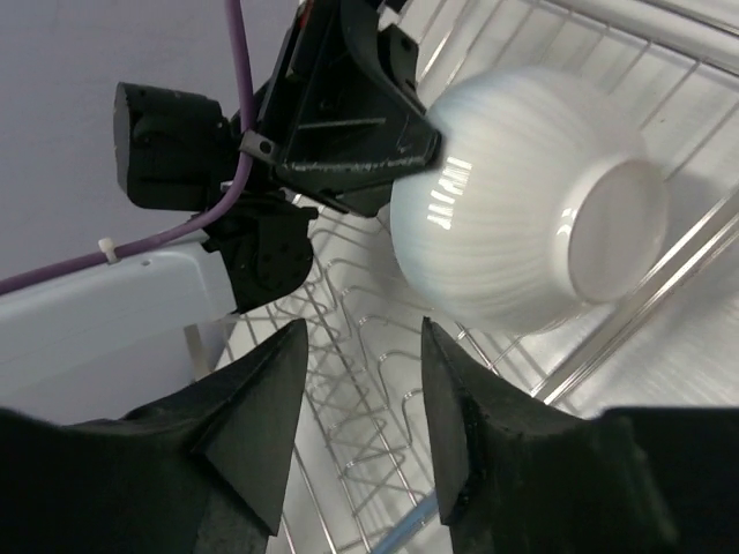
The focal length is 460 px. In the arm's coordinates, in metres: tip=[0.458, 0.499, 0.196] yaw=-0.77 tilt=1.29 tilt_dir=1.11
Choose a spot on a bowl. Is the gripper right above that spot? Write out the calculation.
Bowl: pixel (532, 225)
Going straight down, the gripper lands at: (584, 362)
Offset right in the image ≈ 0.042 m (measured parallel to the ground, though from here the point appears left of the landing spot)
Offset up in the image ≈ 0.036 m
Image right, in the arm's axes = (cos(yaw), sin(yaw)) = (cos(-0.77), sin(-0.77)) = (0.718, -0.696)
Image up, in the arm's axes = (-sin(yaw), cos(yaw)) = (0.696, 0.718)
Move = offset right × image right + offset up × image up = 0.042 × (0.718, -0.696) + 0.036 × (0.696, 0.718) = (0.055, -0.003) m
Target = tip + move = (0.458, 0.499) + (0.055, -0.003) = (0.513, 0.496) m
Length of the move = √(0.055² + (-0.003)²) = 0.055 m
Lined up (within 0.02 m)? 0.055 ≥ 0.02, so no
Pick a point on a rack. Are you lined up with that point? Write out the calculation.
Rack: pixel (663, 346)
Going straight down, the gripper lands at: (584, 362)
Offset right in the image ≈ 0.040 m
Offset up in the image ≈ 0.006 m
Image right, in the arm's axes = (cos(yaw), sin(yaw)) = (cos(-0.77), sin(-0.77)) = (0.718, -0.696)
Image up, in the arm's axes = (-sin(yaw), cos(yaw)) = (0.696, 0.718)
Move = offset right × image right + offset up × image up = 0.040 × (0.718, -0.696) + 0.006 × (0.696, 0.718) = (0.033, -0.024) m
Target = tip + move = (0.458, 0.499) + (0.033, -0.024) = (0.491, 0.475) m
Length of the move = √(0.033² + (-0.024)²) = 0.041 m
Lined up (within 0.02 m)? 0.041 ≥ 0.02, so no
